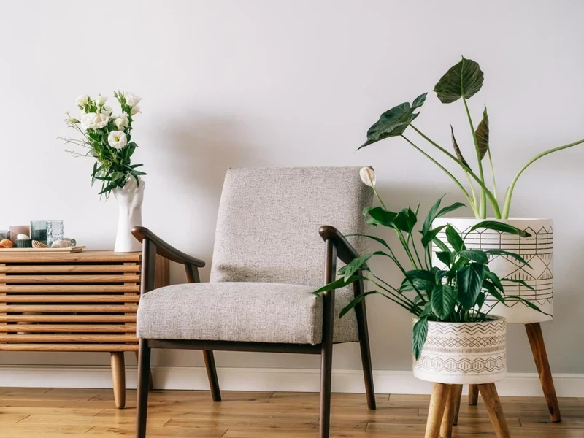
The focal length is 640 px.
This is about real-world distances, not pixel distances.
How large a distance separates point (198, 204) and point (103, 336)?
0.66m

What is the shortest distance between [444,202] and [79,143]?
1556 mm

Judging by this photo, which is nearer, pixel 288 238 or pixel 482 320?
pixel 482 320

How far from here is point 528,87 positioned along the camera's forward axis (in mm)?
2467

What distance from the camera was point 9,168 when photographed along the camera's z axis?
9.15 ft

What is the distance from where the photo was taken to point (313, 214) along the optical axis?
2.31 meters

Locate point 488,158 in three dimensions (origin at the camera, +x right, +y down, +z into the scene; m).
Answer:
(0.77, -0.24, 2.49)

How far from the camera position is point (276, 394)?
8.34ft

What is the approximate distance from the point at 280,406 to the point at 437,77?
1.41 metres

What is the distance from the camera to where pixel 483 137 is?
2189 millimetres

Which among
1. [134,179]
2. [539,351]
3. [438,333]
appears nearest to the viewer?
[438,333]

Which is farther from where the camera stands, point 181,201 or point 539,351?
point 181,201

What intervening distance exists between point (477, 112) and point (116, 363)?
1.69 m

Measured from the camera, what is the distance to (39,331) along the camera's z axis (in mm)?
2392

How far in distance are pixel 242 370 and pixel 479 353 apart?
1.19 metres

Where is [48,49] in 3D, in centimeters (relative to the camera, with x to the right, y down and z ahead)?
(-105, -73, 277)

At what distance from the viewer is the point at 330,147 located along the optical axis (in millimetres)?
2601

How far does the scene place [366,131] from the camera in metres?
2.57

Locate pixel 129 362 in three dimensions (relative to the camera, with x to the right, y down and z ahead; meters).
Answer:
(-0.68, 0.60, 2.70)

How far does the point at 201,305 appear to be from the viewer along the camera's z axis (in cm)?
183

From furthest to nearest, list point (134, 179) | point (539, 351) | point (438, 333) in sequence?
point (134, 179), point (539, 351), point (438, 333)

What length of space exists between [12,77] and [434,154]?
183cm

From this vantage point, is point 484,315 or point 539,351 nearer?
point 484,315
